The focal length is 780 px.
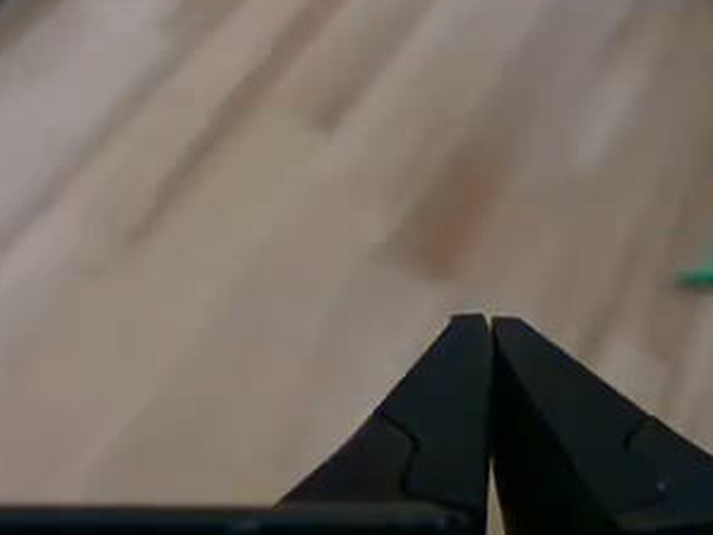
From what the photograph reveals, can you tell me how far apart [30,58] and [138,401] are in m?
0.172

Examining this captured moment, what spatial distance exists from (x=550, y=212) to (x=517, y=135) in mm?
47

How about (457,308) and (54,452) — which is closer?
(54,452)

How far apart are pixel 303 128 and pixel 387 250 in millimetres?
76

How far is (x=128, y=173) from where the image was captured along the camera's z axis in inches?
14.23

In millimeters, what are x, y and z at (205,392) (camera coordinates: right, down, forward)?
(-62, 51, 332)

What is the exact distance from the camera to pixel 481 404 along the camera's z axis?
7.6 centimetres

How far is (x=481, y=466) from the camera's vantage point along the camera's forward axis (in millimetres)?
64

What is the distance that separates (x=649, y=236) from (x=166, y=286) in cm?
24.7

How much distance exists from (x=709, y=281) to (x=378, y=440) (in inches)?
15.02

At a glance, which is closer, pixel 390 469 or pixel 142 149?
pixel 390 469

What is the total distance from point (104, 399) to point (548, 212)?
0.229 metres

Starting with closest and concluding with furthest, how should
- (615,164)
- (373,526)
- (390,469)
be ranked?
1. (373,526)
2. (390,469)
3. (615,164)

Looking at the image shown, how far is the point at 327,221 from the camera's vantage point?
1.220 feet

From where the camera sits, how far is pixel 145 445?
1.051 ft

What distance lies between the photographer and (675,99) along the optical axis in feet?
1.465

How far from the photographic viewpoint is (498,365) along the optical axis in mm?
87

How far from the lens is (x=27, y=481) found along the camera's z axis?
1.009ft

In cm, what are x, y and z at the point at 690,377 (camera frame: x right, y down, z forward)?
(16.7, 5.5, 37.8)

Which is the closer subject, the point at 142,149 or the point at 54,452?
the point at 54,452

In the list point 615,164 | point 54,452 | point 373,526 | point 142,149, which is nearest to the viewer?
point 373,526

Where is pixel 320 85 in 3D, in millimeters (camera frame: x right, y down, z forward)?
(-18, -94, 400)

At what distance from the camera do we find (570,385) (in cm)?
8.0
